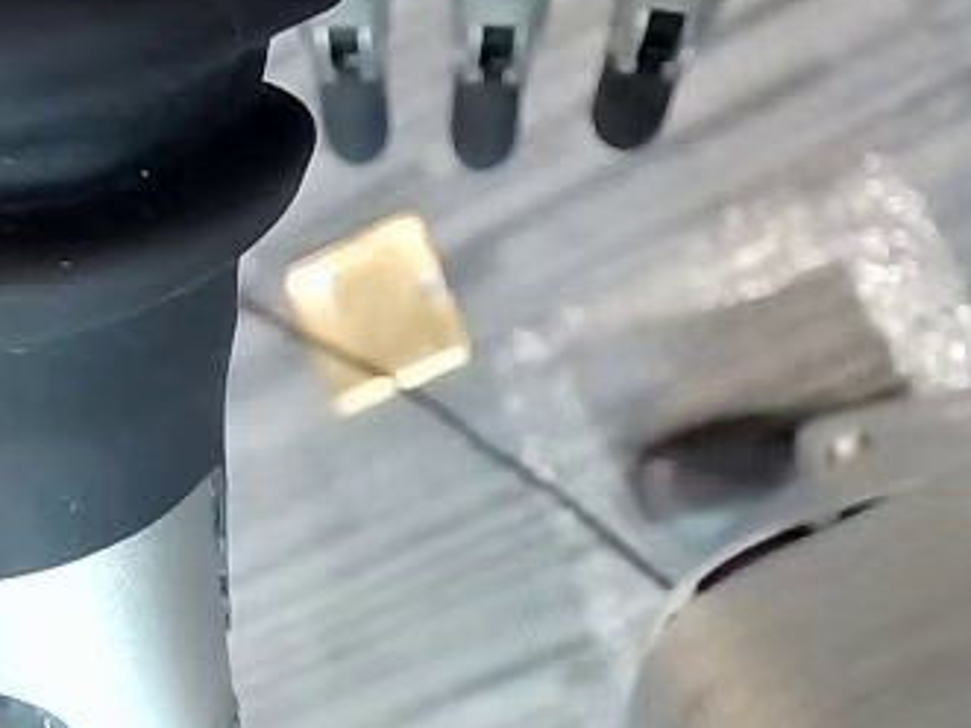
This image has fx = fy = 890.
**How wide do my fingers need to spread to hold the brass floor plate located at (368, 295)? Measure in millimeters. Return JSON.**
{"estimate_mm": 110}

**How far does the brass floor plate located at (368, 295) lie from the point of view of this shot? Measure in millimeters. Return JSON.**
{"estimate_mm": 692}

